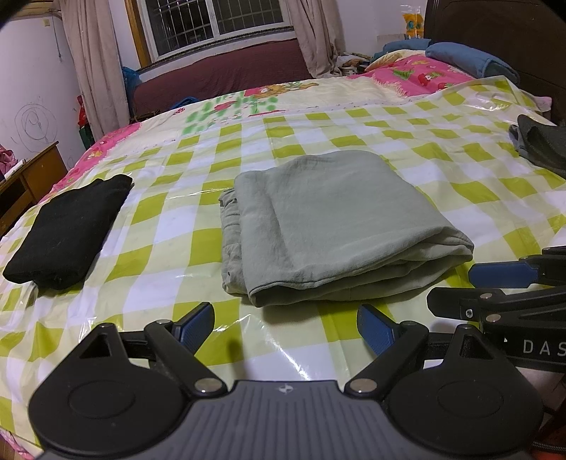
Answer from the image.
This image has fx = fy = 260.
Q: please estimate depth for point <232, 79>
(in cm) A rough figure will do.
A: 184 cm
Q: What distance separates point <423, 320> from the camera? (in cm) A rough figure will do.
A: 17 cm
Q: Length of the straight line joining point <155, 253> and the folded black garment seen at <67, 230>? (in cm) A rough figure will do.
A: 17 cm
